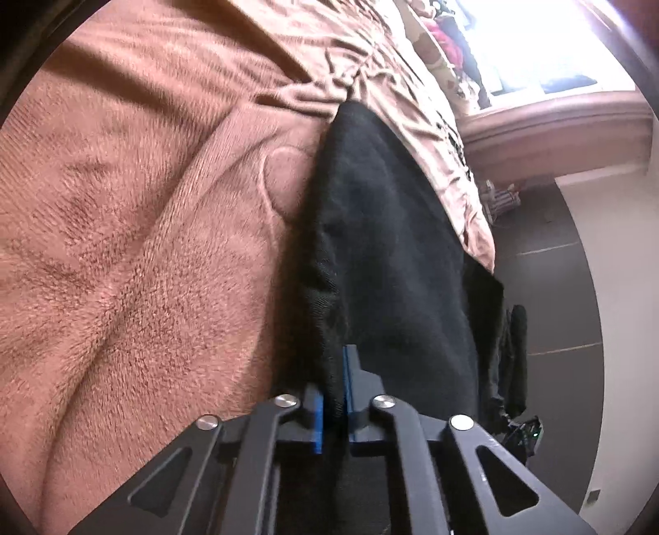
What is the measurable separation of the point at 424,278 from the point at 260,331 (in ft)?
0.420

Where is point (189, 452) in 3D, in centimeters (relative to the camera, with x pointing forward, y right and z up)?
(5.1, -4.0, -4.7)

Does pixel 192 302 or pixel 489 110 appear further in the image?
pixel 489 110

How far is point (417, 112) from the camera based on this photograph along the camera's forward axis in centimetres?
36.4

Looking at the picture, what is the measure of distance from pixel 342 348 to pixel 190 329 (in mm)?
63

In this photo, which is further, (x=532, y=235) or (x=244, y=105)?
(x=532, y=235)

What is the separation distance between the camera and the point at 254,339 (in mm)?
99

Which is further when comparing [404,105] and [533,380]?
[533,380]

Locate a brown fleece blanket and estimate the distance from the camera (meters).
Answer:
(136, 231), 0.066 meters

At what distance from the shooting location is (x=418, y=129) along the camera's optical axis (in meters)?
0.358

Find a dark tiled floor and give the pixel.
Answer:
[547, 231]

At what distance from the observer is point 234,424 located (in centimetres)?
6.7

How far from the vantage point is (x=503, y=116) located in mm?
1020

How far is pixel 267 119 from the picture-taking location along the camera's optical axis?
0.118 metres

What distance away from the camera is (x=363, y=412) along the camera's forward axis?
74 millimetres

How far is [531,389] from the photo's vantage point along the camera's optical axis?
1061mm

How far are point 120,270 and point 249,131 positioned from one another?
0.300 ft

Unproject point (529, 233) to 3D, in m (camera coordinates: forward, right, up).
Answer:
(1.390, 1.430, 0.372)

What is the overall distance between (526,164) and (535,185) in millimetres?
261
